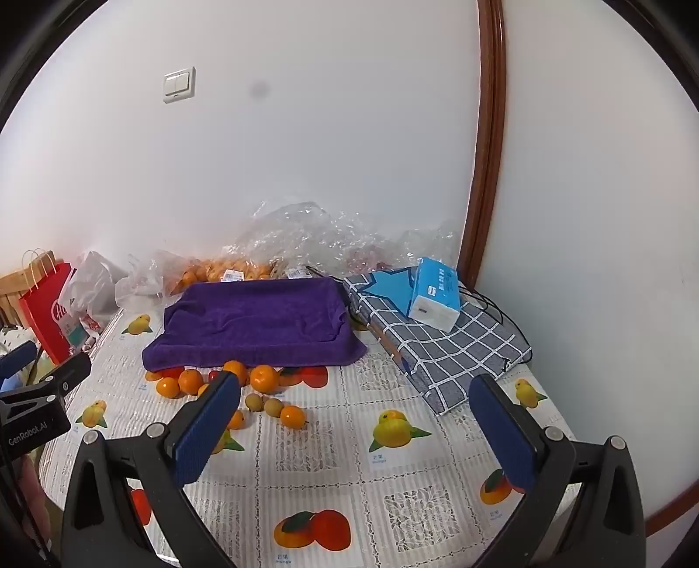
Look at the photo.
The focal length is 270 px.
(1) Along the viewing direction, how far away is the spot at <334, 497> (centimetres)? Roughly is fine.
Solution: approx. 24 centimetres
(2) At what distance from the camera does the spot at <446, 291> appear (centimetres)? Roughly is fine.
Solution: approx. 49 centimetres
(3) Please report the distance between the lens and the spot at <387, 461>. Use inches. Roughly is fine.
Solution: approx. 11 inches
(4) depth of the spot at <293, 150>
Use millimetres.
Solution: approx. 564 millimetres
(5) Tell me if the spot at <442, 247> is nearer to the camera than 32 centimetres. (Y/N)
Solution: N
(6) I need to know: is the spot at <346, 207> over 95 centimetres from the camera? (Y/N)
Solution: N
